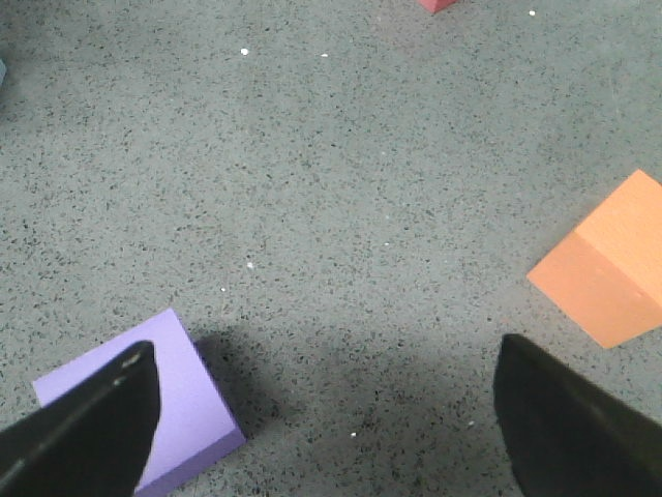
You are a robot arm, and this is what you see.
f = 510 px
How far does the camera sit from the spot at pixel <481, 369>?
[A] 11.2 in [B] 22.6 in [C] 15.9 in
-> A
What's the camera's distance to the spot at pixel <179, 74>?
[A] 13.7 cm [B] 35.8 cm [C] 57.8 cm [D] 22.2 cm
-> B
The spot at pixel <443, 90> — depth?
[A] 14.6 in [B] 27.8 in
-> A
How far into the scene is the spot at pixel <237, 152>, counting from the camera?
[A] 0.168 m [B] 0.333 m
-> B
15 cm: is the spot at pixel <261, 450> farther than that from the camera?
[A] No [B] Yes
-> B
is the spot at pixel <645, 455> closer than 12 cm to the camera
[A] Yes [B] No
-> A
